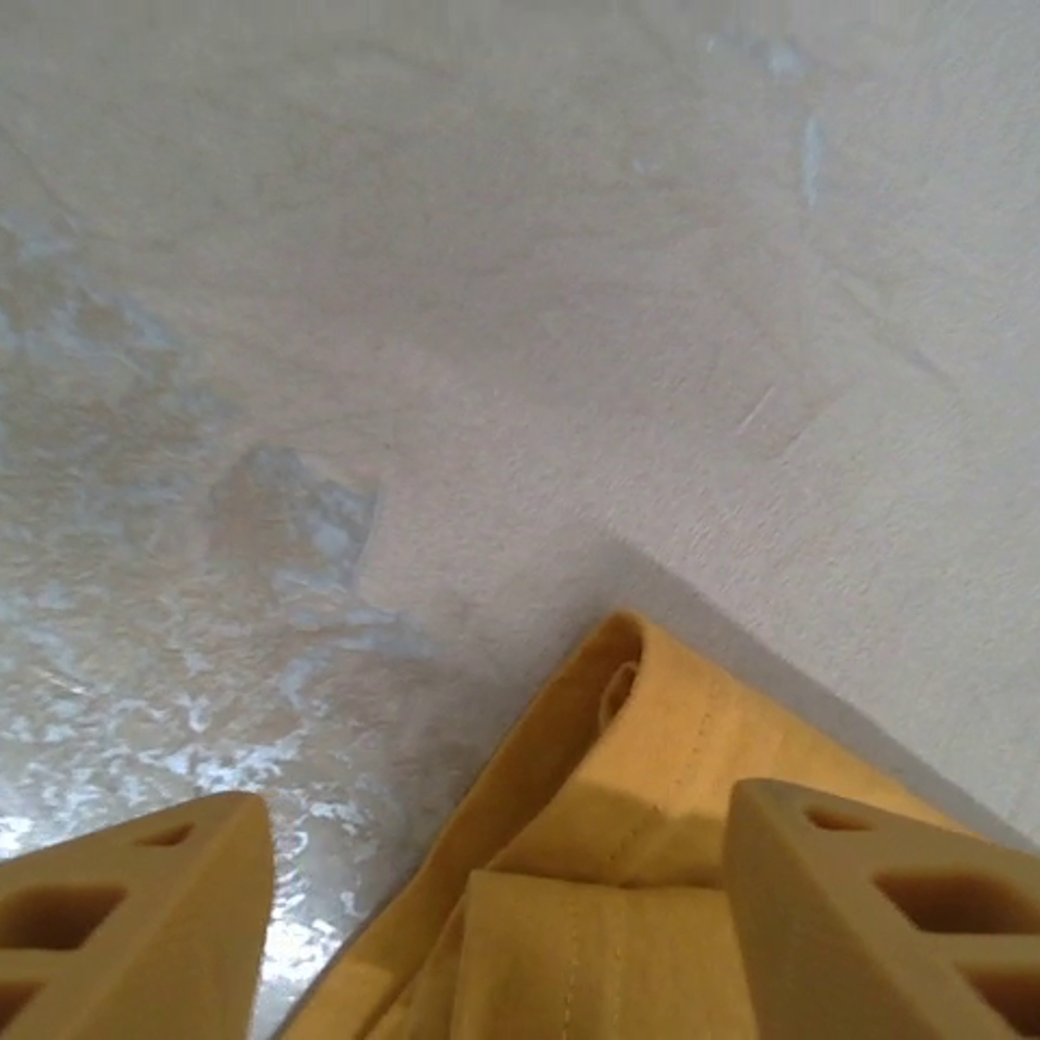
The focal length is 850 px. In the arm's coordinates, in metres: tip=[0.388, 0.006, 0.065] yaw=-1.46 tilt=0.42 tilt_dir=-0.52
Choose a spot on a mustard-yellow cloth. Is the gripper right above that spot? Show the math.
Mustard-yellow cloth: at (564, 911)
Going straight down, the gripper lands at: (418, 688)
Gap right in the picture ≈ 0.016 m
Gap up in the picture ≈ -0.026 m
Picture right, in the arm's axes = (cos(yaw), sin(yaw)) = (cos(-1.46), sin(-1.46)) = (0.111, -0.994)
Picture up, in the arm's axes = (-sin(yaw), cos(yaw)) = (0.994, 0.111)
Move = gap right × picture right + gap up × picture up = 0.016 × (0.111, -0.994) + (-0.026) × (0.994, 0.111) = (-0.024, -0.019) m
Target = tip + move = (0.388, 0.006) + (-0.024, -0.019) = (0.364, -0.013) m
Length of the move = √((-0.024)² + (-0.019)²) = 0.031 m
Lined up (within 0.02 m)? 0.031 ≥ 0.02, so no
